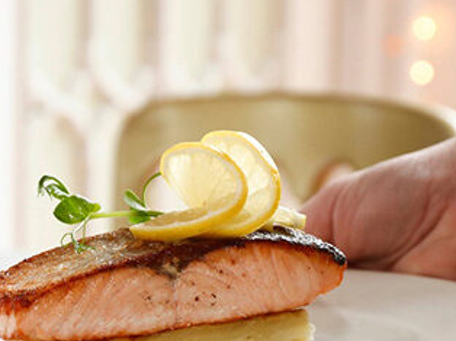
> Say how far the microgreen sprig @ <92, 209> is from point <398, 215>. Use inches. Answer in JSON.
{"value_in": 8.6}
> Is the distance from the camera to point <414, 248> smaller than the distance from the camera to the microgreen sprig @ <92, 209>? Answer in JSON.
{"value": false}
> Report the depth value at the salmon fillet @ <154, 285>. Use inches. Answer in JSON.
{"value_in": 26.1}
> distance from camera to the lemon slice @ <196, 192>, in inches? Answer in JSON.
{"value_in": 27.0}
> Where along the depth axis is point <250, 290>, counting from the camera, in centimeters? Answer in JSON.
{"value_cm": 67.5}
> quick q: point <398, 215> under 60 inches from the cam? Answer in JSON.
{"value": true}
